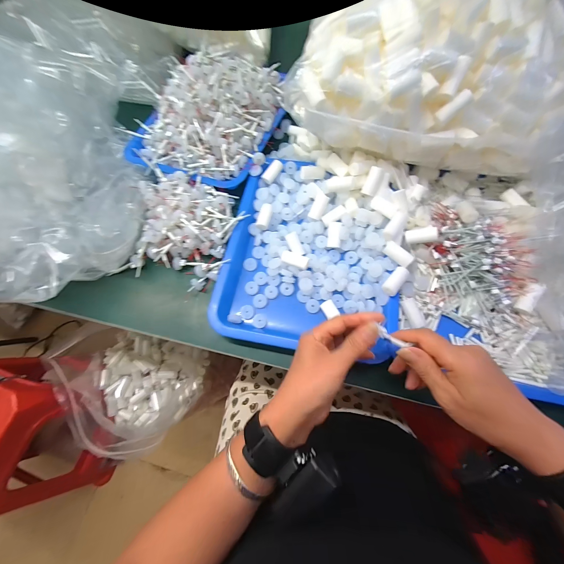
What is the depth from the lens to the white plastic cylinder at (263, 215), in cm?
40.8
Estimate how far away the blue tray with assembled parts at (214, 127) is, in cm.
44.8
